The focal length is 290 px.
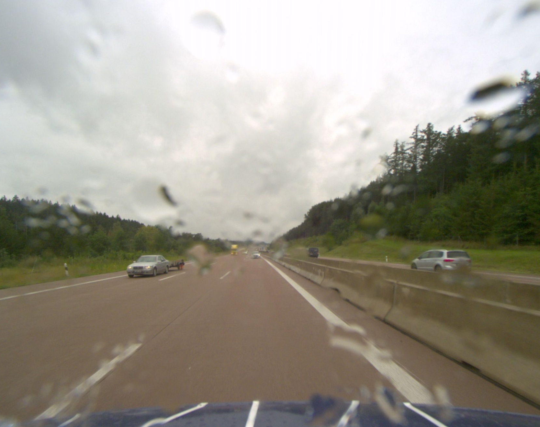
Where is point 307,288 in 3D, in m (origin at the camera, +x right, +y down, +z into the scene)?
(1.51, 3.17, 12.14)

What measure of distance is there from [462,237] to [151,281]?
5368 centimetres

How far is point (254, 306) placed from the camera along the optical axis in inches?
331

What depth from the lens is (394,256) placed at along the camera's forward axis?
55.3m

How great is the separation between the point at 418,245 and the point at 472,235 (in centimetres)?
1120

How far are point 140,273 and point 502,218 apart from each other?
48.5 metres

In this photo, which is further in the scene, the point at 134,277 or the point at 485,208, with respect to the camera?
the point at 485,208

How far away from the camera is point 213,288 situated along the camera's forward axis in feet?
41.5

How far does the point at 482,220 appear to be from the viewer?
1914 inches

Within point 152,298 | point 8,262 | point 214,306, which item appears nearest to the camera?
point 214,306

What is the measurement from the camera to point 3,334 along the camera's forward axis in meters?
5.90

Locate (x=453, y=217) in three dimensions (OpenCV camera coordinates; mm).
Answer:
(31846, 1157, 53445)

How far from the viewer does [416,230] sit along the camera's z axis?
225ft

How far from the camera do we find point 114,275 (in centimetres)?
2105

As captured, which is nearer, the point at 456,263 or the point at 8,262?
the point at 456,263

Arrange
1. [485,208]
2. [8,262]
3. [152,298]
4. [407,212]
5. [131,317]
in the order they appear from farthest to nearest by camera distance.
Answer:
[407,212] → [485,208] → [8,262] → [152,298] → [131,317]

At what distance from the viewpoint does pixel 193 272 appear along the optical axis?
2303cm

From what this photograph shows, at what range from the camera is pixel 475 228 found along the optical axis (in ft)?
166

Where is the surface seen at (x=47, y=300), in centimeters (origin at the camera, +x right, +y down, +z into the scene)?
(-833, 326, 1027)

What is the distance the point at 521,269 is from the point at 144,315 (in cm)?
3390

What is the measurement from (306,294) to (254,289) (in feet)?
7.80

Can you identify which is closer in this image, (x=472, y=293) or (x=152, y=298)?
(x=472, y=293)

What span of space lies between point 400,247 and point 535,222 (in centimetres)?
2491
